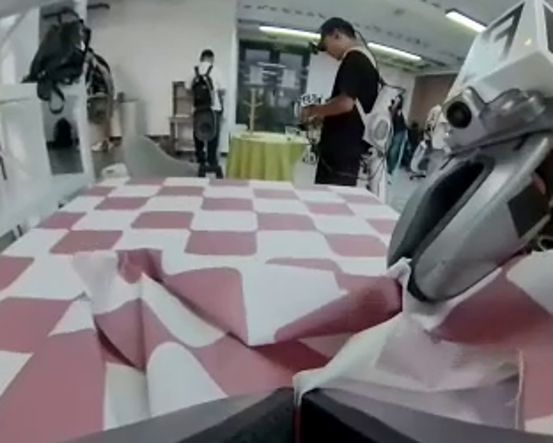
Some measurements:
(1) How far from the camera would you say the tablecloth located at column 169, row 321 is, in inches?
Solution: Approximately 7.8 inches.
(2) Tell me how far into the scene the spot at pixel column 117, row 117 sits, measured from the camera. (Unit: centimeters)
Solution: It's 416.1 centimeters away.
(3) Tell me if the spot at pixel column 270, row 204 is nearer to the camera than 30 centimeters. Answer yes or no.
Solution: no
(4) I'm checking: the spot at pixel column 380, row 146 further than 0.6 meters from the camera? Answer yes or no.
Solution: yes
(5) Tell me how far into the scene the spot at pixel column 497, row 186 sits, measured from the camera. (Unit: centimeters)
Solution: Its depth is about 10.1 centimeters.
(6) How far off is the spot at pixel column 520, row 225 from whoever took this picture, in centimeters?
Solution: I'd say 9.5 centimeters.
